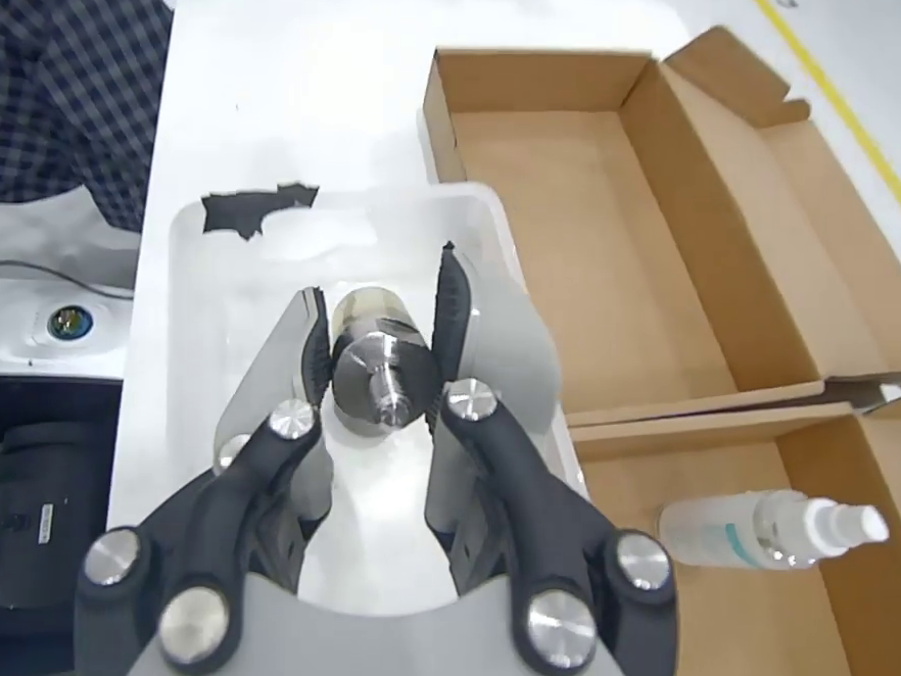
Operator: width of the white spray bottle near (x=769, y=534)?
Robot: 3.9 cm
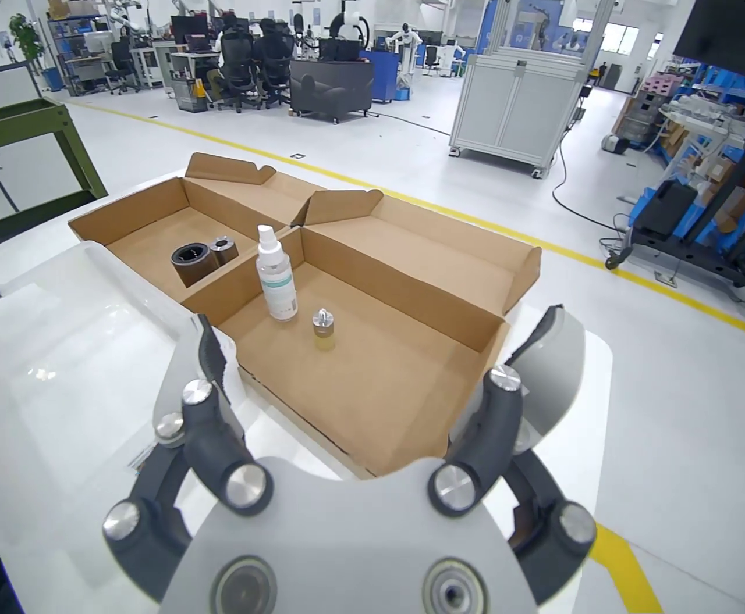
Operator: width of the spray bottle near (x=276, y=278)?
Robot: 3.9 cm
